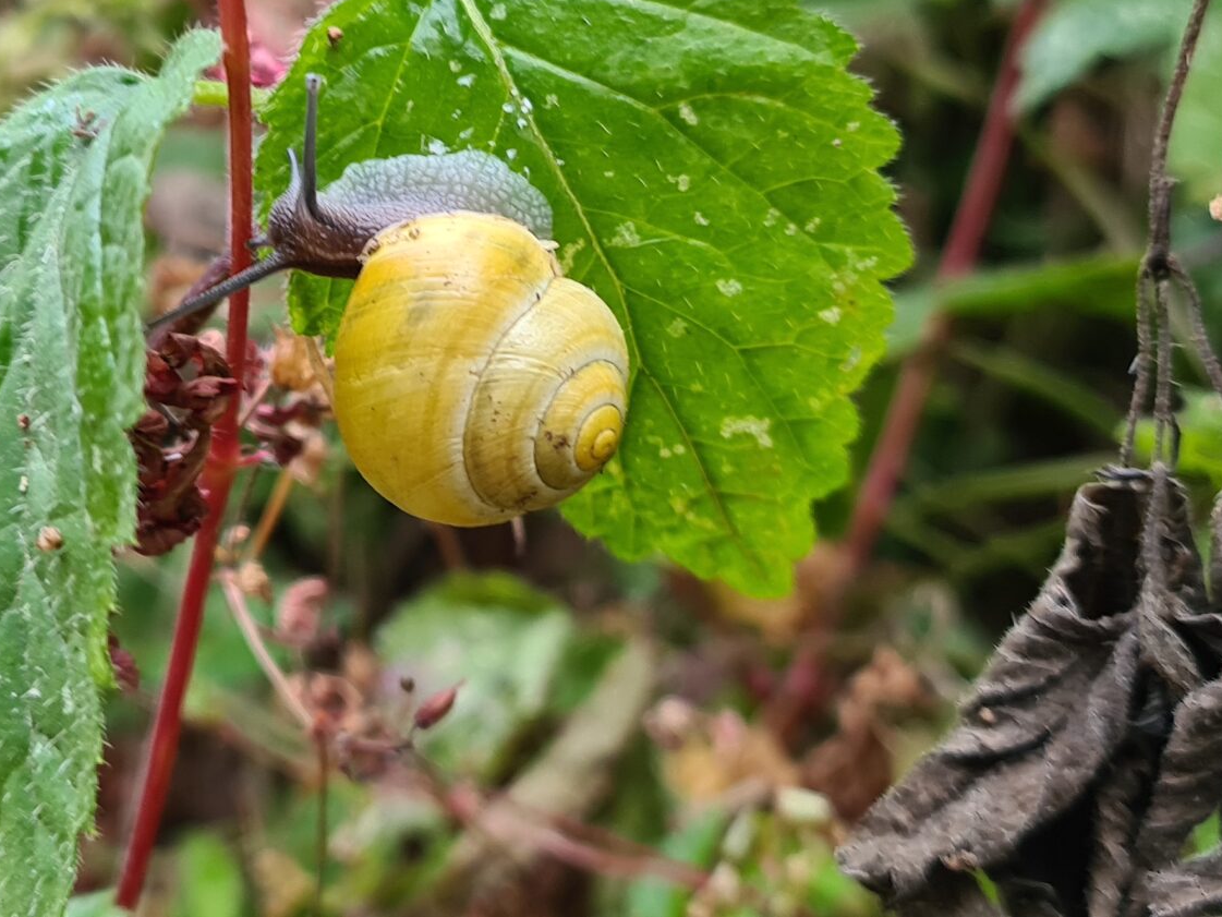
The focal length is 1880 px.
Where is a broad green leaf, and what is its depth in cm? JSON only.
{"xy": [649, 197], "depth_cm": 12.1}
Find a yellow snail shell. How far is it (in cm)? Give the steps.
Location: (475, 371)
Endpoints: (406, 219), (537, 510)
Size in the image = sqrt((537 - 406)**2 + (510 - 219)**2) = 319 px
Real size ~ 2.0 cm
Depth = focal length * real size / size in the image = 1880 * 2.0 / 319 = 11.8 cm
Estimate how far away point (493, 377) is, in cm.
11.5
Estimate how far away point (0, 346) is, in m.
0.112
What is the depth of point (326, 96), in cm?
12.0
